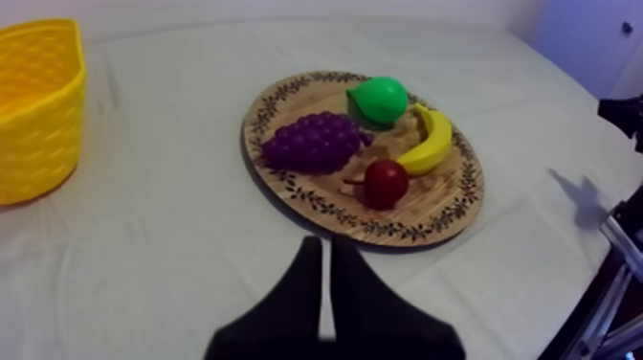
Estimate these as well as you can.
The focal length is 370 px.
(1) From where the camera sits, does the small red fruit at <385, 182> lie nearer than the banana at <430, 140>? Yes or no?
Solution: Yes.
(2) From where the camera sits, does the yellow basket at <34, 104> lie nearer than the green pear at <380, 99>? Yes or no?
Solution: Yes.
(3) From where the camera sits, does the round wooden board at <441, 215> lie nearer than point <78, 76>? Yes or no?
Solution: No.
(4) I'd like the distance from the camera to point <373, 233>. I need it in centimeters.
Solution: 37.7 centimeters.
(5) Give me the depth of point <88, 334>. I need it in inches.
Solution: 9.7 inches.
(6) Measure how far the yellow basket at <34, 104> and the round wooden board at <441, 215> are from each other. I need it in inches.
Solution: 17.3 inches.
